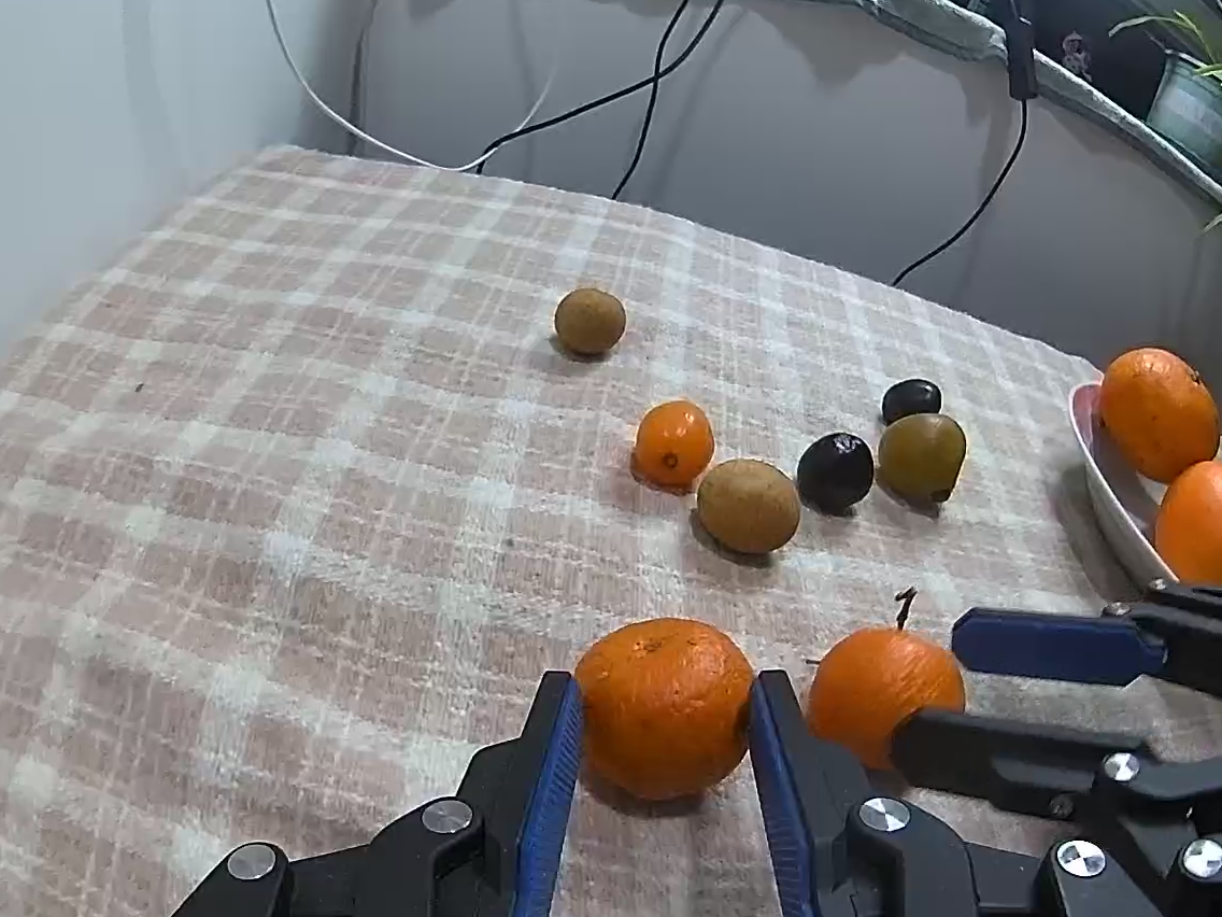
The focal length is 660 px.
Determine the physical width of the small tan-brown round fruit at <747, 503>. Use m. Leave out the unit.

0.029

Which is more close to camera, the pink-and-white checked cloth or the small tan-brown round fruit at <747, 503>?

pink-and-white checked cloth

